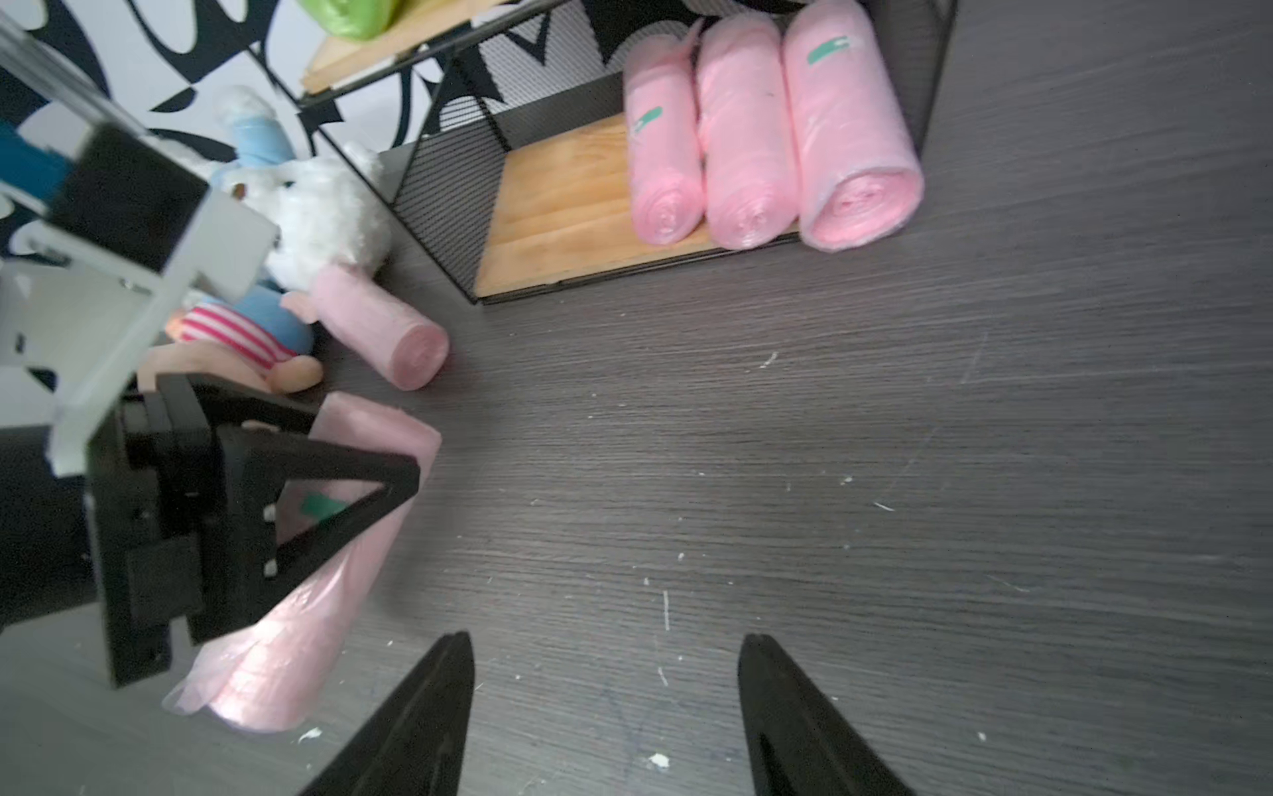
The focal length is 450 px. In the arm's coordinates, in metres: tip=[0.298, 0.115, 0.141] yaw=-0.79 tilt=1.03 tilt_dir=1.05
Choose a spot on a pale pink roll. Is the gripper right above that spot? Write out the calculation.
Pale pink roll: at (859, 164)
Spot straight below the gripper: (729, 666)
Gap right in the image ≈ 0.093 m
Gap up in the image ≈ 0.191 m
Image right, in the arm's axes = (cos(yaw), sin(yaw)) = (cos(-0.79), sin(-0.79)) = (0.704, -0.710)
Image up, in the arm's axes = (-sin(yaw), cos(yaw)) = (0.710, 0.704)
Move = gap right × image right + gap up × image up = 0.093 × (0.704, -0.710) + 0.191 × (0.710, 0.704) = (0.201, 0.068) m
Goal = tip + move = (0.298, 0.115) + (0.201, 0.068) = (0.499, 0.183) m
Length of the move = √(0.201² + 0.068²) = 0.212 m
Lined up (within 0.02 m)? 0.212 ≥ 0.02, so no
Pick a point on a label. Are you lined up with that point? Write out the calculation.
Label: at (833, 45)
Spot straight below the gripper: (729, 666)
Gap right in the image ≈ 0.100 m
Gap up in the image ≈ 0.273 m
Image right, in the arm's axes = (cos(yaw), sin(yaw)) = (cos(-0.79), sin(-0.79)) = (0.704, -0.710)
Image up, in the arm's axes = (-sin(yaw), cos(yaw)) = (0.710, 0.704)
Move = gap right × image right + gap up × image up = 0.100 × (0.704, -0.710) + 0.273 × (0.710, 0.704) = (0.264, 0.121) m
Goal = tip + move = (0.298, 0.115) + (0.264, 0.121) = (0.562, 0.236) m
Length of the move = √(0.264² + 0.121²) = 0.290 m
Lined up (within 0.02 m)? 0.290 ≥ 0.02, so no
